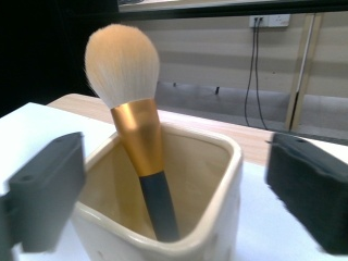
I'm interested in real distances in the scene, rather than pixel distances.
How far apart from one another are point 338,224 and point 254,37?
131.8 cm

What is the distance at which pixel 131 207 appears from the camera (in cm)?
18.3

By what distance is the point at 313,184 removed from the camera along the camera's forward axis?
77mm

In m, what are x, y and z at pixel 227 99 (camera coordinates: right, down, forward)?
(0.395, -0.231, 1.797)

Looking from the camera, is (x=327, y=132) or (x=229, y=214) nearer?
(x=229, y=214)

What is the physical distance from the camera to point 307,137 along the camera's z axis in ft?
4.584

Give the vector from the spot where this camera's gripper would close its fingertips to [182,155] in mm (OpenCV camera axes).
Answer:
(6, 10, 49)

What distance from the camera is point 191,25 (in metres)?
1.348

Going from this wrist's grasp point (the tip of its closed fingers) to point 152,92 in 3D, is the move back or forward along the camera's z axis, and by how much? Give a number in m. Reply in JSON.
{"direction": "forward", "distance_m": 0.035}

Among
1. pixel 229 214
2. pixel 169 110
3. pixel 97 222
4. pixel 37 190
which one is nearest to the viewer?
pixel 37 190

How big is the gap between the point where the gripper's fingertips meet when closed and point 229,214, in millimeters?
48

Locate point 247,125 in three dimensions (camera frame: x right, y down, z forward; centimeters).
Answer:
(45.5, -3.1, 152.6)

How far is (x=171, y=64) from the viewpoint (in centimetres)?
154.5

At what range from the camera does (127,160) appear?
6.53 inches

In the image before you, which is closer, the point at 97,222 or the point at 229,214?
the point at 97,222

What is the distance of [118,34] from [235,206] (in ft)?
0.386

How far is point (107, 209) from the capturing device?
0.157 meters

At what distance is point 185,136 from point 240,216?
11.2cm

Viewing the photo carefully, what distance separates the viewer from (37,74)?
128.1cm

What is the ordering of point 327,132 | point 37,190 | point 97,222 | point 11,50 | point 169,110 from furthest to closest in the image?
point 169,110 > point 327,132 > point 11,50 > point 97,222 > point 37,190

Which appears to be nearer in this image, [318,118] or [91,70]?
[91,70]

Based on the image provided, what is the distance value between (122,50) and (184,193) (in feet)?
0.359

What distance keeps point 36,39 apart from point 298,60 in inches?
54.44

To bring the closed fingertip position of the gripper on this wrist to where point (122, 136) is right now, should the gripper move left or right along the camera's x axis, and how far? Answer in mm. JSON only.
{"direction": "left", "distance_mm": 31}

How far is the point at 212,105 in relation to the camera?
1762mm

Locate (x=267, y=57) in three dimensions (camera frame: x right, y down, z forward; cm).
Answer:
(48.4, -38.1, 126.5)
